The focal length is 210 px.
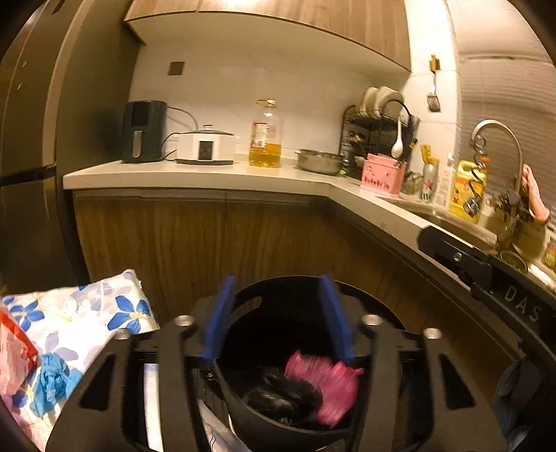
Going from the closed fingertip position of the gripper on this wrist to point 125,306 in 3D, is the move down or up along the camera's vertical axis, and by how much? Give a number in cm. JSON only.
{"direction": "down", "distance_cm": 9.7}

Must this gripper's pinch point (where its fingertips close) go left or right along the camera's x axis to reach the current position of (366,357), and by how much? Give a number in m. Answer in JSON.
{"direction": "right", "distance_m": 0.031}

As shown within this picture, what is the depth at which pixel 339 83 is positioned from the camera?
1110mm

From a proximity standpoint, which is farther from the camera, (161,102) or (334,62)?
(334,62)

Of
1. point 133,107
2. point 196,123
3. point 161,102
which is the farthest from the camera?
point 196,123

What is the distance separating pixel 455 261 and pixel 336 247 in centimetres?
62.2

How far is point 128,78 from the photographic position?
0.758 metres

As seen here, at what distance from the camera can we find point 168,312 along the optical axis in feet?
2.560

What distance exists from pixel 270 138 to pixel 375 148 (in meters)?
0.526

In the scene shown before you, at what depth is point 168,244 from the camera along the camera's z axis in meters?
0.682

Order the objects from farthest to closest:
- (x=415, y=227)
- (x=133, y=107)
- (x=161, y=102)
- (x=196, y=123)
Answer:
1. (x=196, y=123)
2. (x=161, y=102)
3. (x=133, y=107)
4. (x=415, y=227)

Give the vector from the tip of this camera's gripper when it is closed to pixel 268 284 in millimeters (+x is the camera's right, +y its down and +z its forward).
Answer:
(-11, 44, 160)

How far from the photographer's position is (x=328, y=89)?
111.7cm

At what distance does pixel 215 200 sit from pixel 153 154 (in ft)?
1.588

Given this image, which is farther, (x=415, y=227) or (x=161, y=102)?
(x=161, y=102)

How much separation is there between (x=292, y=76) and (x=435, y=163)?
3.031 ft

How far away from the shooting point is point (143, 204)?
0.613 m

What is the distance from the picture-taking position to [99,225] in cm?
58.7

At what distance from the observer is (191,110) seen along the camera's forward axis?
98.9 centimetres

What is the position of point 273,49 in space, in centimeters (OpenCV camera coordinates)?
(-1.7, -105.3, 95.3)

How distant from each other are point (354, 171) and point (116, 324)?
4.102 ft

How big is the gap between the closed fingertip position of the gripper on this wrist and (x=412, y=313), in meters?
0.393

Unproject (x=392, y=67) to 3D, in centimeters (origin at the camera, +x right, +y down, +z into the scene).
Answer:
(67.1, -92.7, 84.6)

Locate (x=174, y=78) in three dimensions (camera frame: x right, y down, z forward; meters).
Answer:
(-0.572, -0.841, 0.893)

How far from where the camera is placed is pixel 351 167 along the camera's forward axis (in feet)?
3.872

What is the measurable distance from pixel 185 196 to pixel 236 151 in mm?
594

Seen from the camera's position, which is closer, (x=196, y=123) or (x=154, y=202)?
(x=154, y=202)
